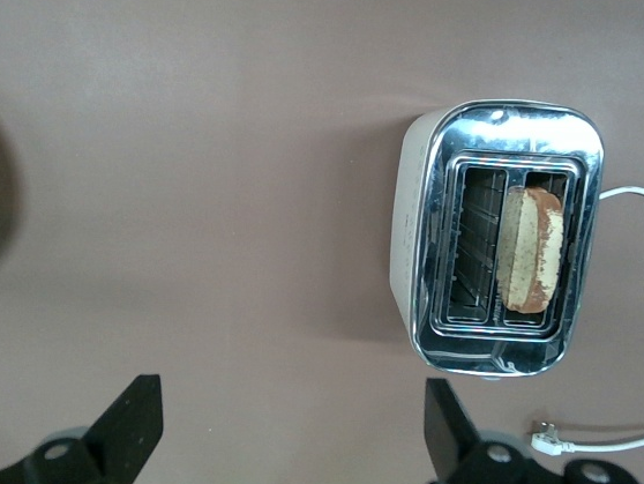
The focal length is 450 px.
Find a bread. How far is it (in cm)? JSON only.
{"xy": [530, 235], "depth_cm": 37.9}
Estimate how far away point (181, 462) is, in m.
0.640
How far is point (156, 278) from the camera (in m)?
0.587
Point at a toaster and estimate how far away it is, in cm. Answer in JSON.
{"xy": [466, 154], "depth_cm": 37.5}
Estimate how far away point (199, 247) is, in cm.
57.8
